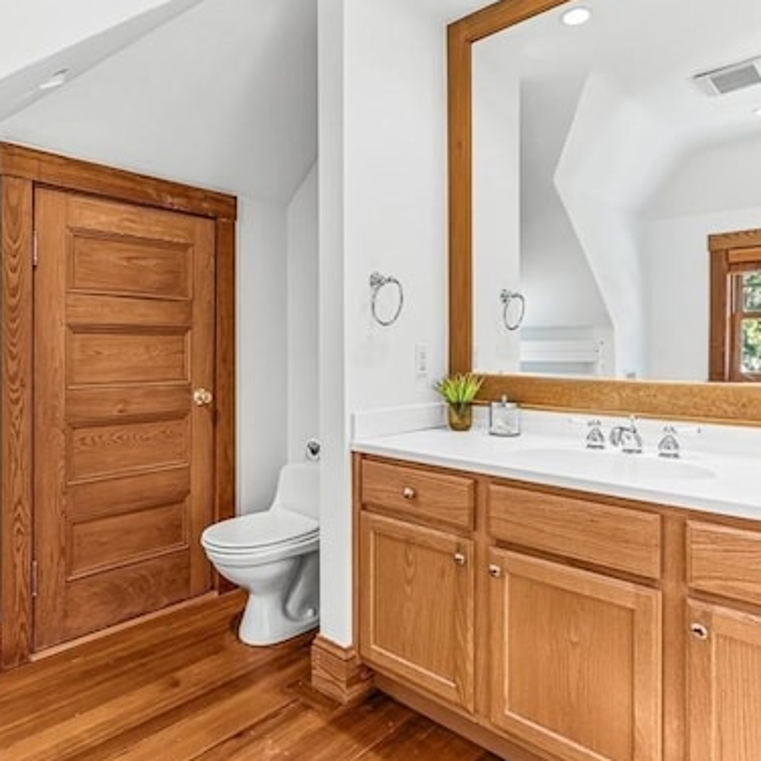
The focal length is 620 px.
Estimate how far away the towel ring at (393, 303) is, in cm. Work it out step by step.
Endpoints: (384, 273), (386, 327)
Actual size ≈ 18.6 cm
Size in the image = √((386 − 384)² + (327 − 273)²) = 54 px
Distance = focal length × actual size / size in the image = 620 × 18.6 / 54 = 213.6 cm
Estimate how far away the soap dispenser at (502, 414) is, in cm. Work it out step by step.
Endpoints: (503, 395), (503, 437)
Actual size ≈ 14.3 cm
Size in the image = 437 − 395 = 42 px
Distance = focal length × actual size / size in the image = 620 × 14.3 / 42 = 211.1 cm
